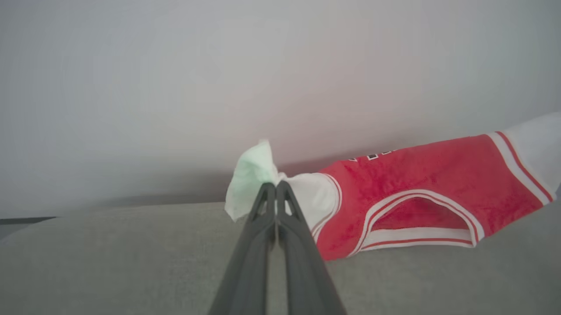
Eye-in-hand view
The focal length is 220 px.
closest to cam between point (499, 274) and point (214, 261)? point (214, 261)
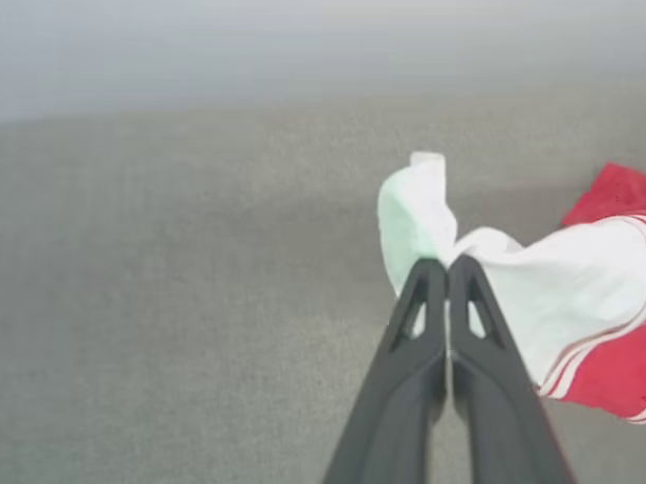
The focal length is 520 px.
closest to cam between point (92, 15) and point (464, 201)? point (464, 201)
